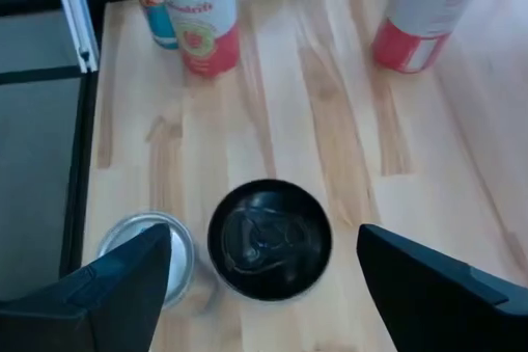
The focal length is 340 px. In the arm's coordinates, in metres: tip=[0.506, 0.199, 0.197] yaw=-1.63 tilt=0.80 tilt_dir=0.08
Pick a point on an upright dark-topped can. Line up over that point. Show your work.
Upright dark-topped can: at (269, 241)
Spot straight below the gripper: (278, 267)
Error right in the image ≈ -0.004 m
Error up in the image ≈ 0.011 m
Image right, in the arm's axes = (cos(yaw), sin(yaw)) = (cos(-1.63), sin(-1.63)) = (-0.059, -0.998)
Image up, in the arm's axes = (-sin(yaw), cos(yaw)) = (0.998, -0.059)
Move = error right · image right + error up · image up = -0.004 · (-0.059, -0.998) + 0.011 · (0.998, -0.059) = (0.011, 0.003) m
Target = tip + move = (0.506, 0.199) + (0.011, 0.003) = (0.517, 0.202) m
Length of the move = √(0.011² + 0.003²) = 0.011 m
Lined up to begin with (within 0.02 m)? 0.011 < 0.02, so yes
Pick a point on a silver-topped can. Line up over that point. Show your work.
Silver-topped can: at (182, 260)
Spot straight below the gripper: (278, 267)
Error right in the image ≈ -0.050 m
Error up in the image ≈ 0.008 m
Image right, in the arm's axes = (cos(yaw), sin(yaw)) = (cos(-1.63), sin(-1.63)) = (-0.059, -0.998)
Image up, in the arm's axes = (-sin(yaw), cos(yaw)) = (0.998, -0.059)
Move = error right · image right + error up · image up = -0.050 · (-0.059, -0.998) + 0.008 · (0.998, -0.059) = (0.011, 0.049) m
Target = tip + move = (0.506, 0.199) + (0.011, 0.049) = (0.517, 0.248) m
Length of the move = √(0.011² + 0.049²) = 0.050 m
Lined up to begin with (within 0.02 m)? 0.050 ≥ 0.02, so no
